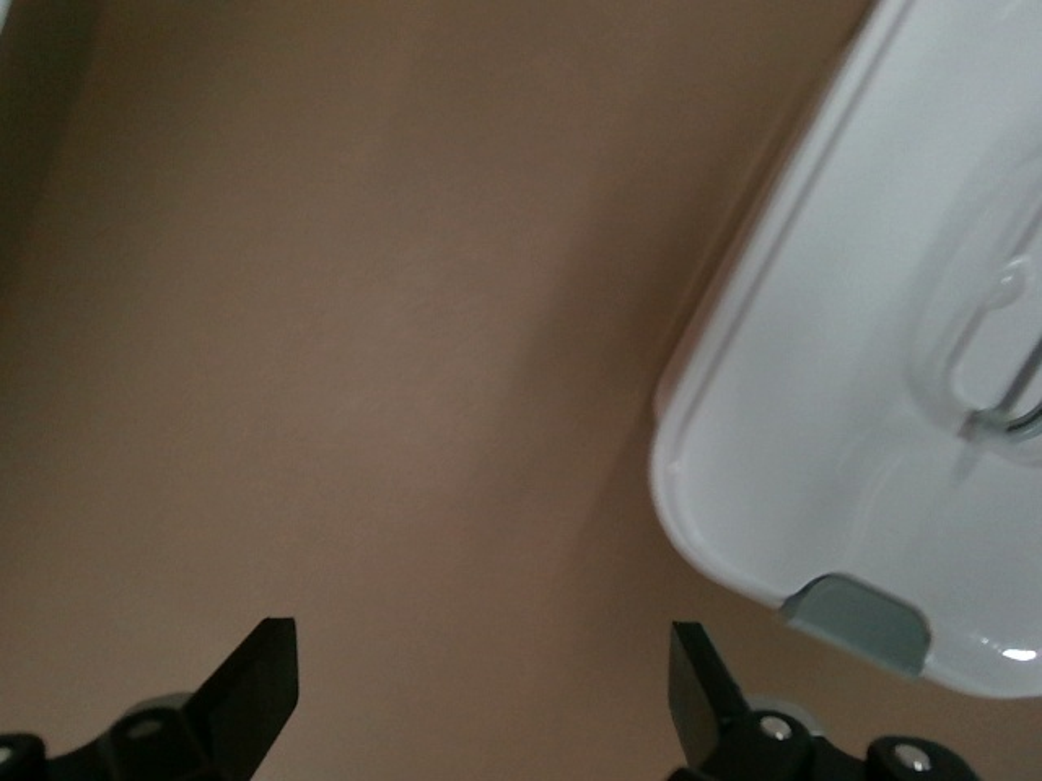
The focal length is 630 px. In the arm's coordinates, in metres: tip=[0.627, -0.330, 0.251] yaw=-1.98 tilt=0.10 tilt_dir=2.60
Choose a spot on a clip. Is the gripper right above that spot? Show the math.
Clip: at (858, 619)
Going straight down, the gripper lands at: (513, 435)
Gap right in the image ≈ 0.153 m
Gap up in the image ≈ -0.058 m
Image right, in the arm's axes = (cos(yaw), sin(yaw)) = (cos(-1.98), sin(-1.98)) = (-0.398, -0.917)
Image up, in the arm's axes = (-sin(yaw), cos(yaw)) = (0.917, -0.398)
Move = gap right × image right + gap up × image up = 0.153 × (-0.398, -0.917) + (-0.058) × (0.917, -0.398) = (-0.114, -0.117) m
New position = tip + move = (0.627, -0.330) + (-0.114, -0.117) = (0.513, -0.447) m
Distance to move = √((-0.114)² + (-0.117)²) = 0.163 m
Lined up (within 0.02 m)? 0.163 ≥ 0.02, so no
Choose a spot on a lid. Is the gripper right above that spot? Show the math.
Lid: at (847, 375)
Going straight down, the gripper lands at: (513, 435)
Gap right in the image ≈ 0.142 m
Gap up in the image ≈ 0.050 m
Image right, in the arm's axes = (cos(yaw), sin(yaw)) = (cos(-1.98), sin(-1.98)) = (-0.398, -0.917)
Image up, in the arm's axes = (-sin(yaw), cos(yaw)) = (0.917, -0.398)
Move = gap right × image right + gap up × image up = 0.142 × (-0.398, -0.917) + 0.050 × (0.917, -0.398) = (-0.011, -0.150) m
New position = tip + move = (0.627, -0.330) + (-0.011, -0.150) = (0.616, -0.480) m
Distance to move = √((-0.011)² + (-0.150)²) = 0.150 m
Lined up (within 0.02 m)? 0.150 ≥ 0.02, so no
